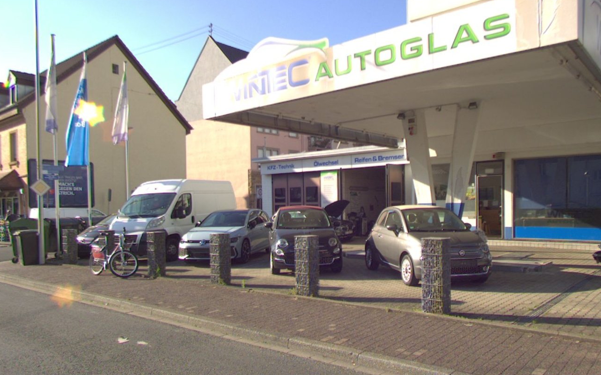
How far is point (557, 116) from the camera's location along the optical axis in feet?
44.8

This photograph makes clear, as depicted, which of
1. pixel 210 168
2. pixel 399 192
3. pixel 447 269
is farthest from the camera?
pixel 210 168

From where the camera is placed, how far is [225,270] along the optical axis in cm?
921

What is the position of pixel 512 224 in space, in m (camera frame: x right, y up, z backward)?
(7.48, -1.28, -16.23)

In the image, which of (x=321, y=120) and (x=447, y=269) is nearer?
(x=447, y=269)

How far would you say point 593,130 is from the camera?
46.3ft

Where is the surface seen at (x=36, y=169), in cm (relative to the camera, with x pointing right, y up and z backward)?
(-1566, 102, -2816)

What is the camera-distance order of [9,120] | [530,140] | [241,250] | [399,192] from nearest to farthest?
[241,250]
[530,140]
[399,192]
[9,120]

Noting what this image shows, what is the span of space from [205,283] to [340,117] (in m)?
6.08

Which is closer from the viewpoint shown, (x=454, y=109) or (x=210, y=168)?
(x=454, y=109)

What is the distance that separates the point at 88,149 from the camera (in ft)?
59.1

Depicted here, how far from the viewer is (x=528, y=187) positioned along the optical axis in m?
16.0

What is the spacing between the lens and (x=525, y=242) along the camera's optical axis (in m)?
15.3

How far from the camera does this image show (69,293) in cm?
938

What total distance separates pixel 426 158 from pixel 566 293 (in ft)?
17.7

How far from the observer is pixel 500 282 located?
8.87 meters

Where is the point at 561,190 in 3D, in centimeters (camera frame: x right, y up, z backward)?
(870, -9, -1530)

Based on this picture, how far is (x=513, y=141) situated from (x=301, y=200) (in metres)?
11.0

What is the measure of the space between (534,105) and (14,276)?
14118 millimetres

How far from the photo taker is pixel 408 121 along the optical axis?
12594mm

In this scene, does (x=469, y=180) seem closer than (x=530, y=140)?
Yes

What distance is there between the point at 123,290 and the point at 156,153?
87.7ft

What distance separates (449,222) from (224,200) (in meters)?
9.26
